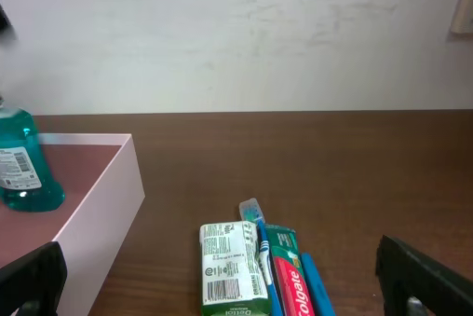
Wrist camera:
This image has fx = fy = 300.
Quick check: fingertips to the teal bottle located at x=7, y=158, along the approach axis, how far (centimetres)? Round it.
22 cm
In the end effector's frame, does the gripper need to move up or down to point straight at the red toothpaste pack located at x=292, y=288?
down
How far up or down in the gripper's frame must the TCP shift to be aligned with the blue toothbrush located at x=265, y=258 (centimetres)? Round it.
down: 14 cm
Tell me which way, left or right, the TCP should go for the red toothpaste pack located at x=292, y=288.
right
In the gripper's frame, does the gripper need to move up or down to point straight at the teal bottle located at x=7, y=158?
down
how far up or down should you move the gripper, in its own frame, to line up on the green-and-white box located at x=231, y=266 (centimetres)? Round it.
down: 13 cm
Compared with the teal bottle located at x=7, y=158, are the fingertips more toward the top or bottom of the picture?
bottom
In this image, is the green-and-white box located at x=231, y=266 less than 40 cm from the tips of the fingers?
yes
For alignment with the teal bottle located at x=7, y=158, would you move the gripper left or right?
left
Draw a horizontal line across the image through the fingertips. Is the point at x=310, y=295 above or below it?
below
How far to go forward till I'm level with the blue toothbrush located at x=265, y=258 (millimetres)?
142 mm
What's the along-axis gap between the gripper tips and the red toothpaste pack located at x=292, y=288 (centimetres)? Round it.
11 cm
